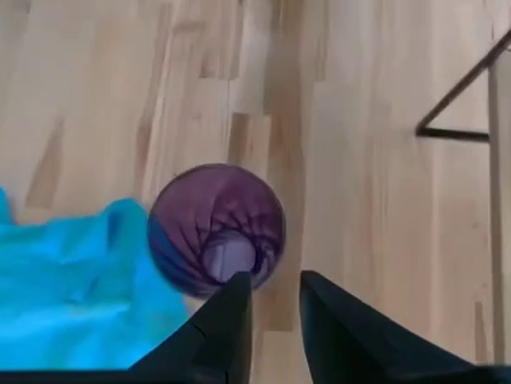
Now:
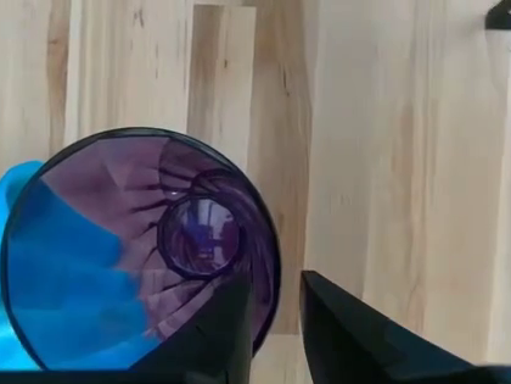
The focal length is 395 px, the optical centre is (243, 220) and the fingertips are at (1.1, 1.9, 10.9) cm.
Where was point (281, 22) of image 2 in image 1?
[287, 124]
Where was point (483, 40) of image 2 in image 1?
[415, 142]
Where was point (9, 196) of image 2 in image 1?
[110, 220]
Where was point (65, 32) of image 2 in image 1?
[150, 123]
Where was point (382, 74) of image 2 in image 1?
[351, 158]
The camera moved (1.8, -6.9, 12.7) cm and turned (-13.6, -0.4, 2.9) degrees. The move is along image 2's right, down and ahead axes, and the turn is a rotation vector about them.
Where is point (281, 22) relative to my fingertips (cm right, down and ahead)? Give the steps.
In image 1: (287, 124)
Lens distortion: small
Without the rotation = (287, 124) rotated by (13.6, 0.4, -2.9) degrees = (286, 14)
Disparity in y = 14 - 22 = -8 px, too small to triangulate
Estimated depth ≈ 27.5 cm
Right of the camera = (x - centre x) * depth / focal length = (281 - 243) * 27.5 / 395 = 2.6 cm
Down from the camera = (y - centre y) * depth / focal length = (22 - 220) * 27.5 / 395 = -13.8 cm
From the fingertips = (right, down, depth) - fingertips = (2.6, -13.8, 27.5) - (1.1, 1.9, 10.9) = (1.5, -15.7, 16.6) cm
Between the fingers? no
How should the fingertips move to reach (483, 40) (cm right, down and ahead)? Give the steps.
In image 1: (415, 142)
Lens distortion: small
Without the rotation = (415, 142) rotated by (13.6, 0.4, -2.9) degrees = (426, 27)
Disparity in x = 426 - 483 = -57 px
Pixels from centre = 426 - 243 = 183 px
Depth = (focal length * move right - pixels from centre * move ahead) / disparity = (395 * 1.8 - 183 * 12.7) / (-57) = (711 - 2324.1) / (-57) = -1613.1 / (-57) = 28.3 cm
Right of the camera ≈ 17.5 cm
Down from the camera ≈ -12.9 cm
From the fingertips = (right, down, depth) - fingertips = (17.5, -12.9, 28.3) - (1.1, 1.9, 10.9) = (16.4, -14.8, 17.4) cm
Between the fingers? no
